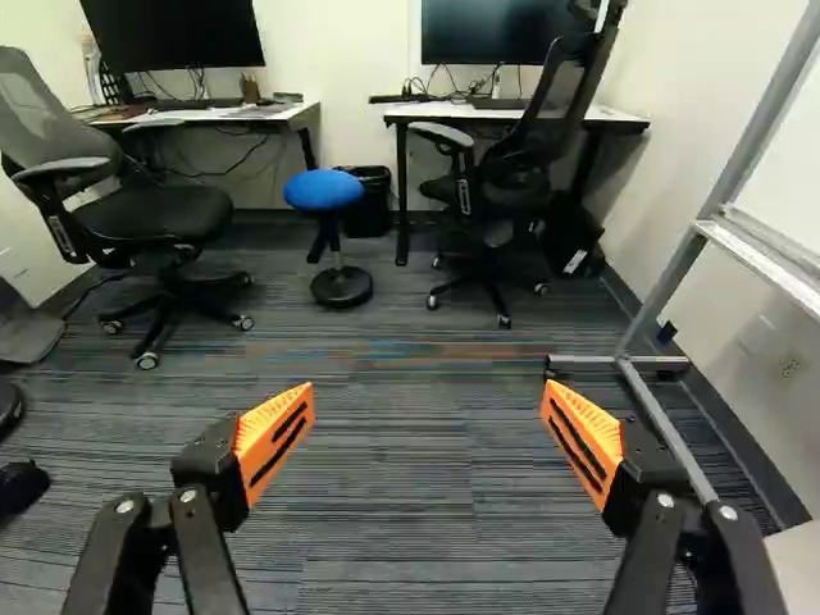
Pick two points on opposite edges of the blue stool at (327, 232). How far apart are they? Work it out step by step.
Actual span: about 60.4 cm
Edges: (321, 169), (334, 307)
Apparent span = sqrt((334 - 321)^2 + (307 - 169)^2) = 139 px
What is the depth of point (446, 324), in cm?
145.9
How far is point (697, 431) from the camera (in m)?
1.045
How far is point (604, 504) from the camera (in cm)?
12.0
